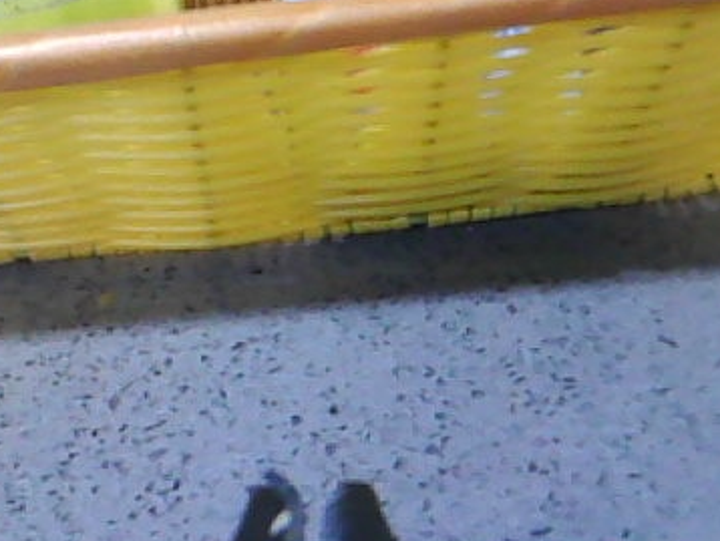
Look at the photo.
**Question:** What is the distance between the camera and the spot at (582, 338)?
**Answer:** Somewhere near 20.5cm.

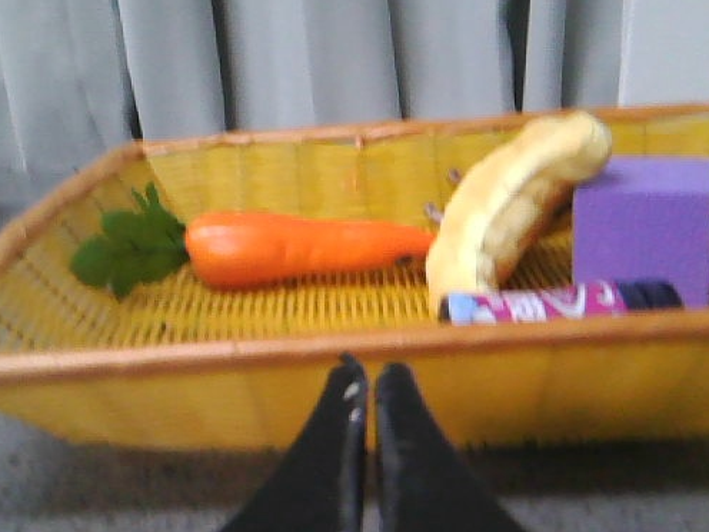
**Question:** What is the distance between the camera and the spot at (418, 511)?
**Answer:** Somewhere near 7.4cm.

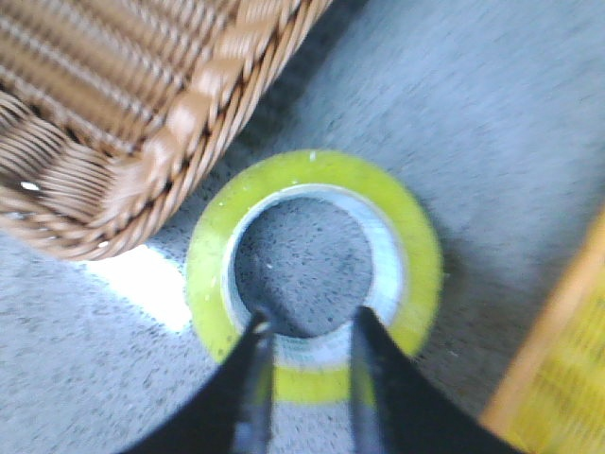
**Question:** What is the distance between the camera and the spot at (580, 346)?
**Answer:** Somewhere near 25.3cm.

